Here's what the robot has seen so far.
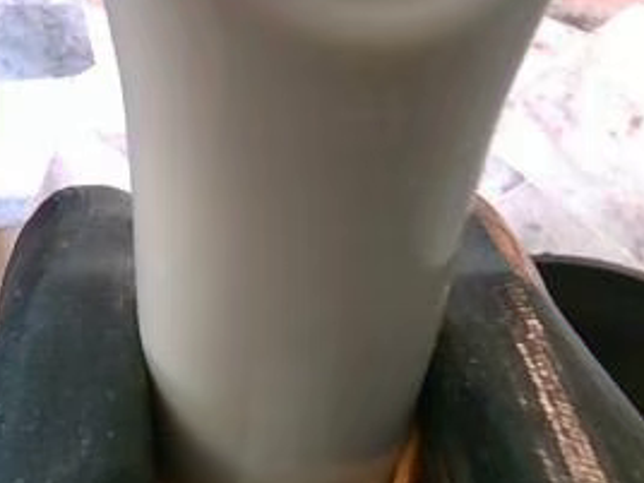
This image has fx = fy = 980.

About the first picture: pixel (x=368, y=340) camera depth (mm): 63
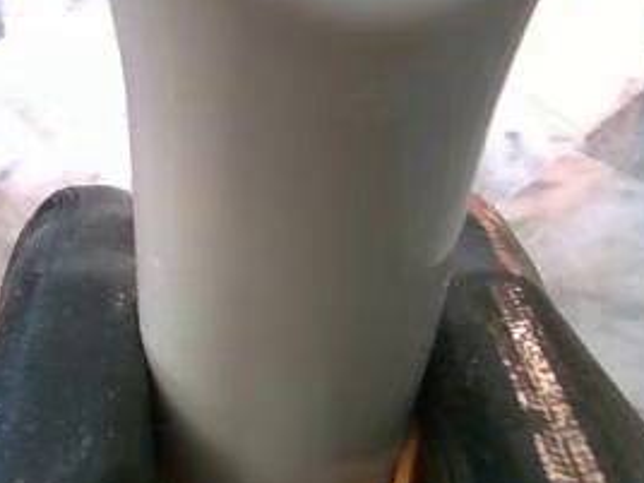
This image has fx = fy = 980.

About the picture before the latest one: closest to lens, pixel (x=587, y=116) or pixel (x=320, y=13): pixel (x=320, y=13)
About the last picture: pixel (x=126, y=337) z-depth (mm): 67
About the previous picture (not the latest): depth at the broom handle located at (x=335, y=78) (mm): 65
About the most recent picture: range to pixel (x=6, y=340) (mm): 67
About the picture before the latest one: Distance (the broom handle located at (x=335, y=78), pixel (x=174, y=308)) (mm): 19
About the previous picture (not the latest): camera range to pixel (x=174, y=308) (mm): 61
